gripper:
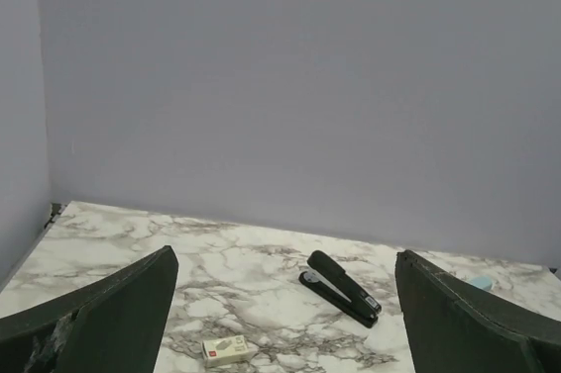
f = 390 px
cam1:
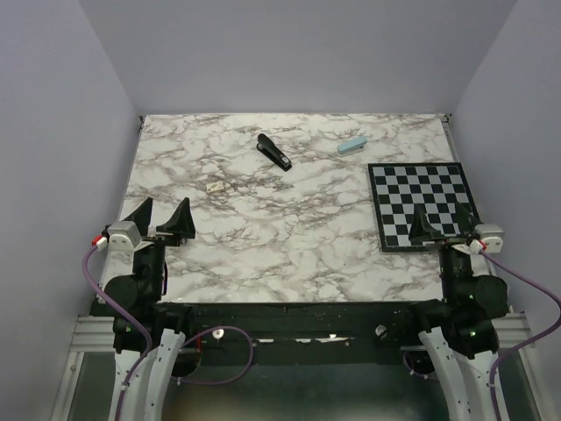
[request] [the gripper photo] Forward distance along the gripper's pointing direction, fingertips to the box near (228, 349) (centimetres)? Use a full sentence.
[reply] Measured along the approach axis, the fingertips are short of the box near (228, 349) by 10.3 centimeters.
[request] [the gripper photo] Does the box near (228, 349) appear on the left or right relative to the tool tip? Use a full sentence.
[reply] For alignment with the box near (228, 349), the direction of travel is left.
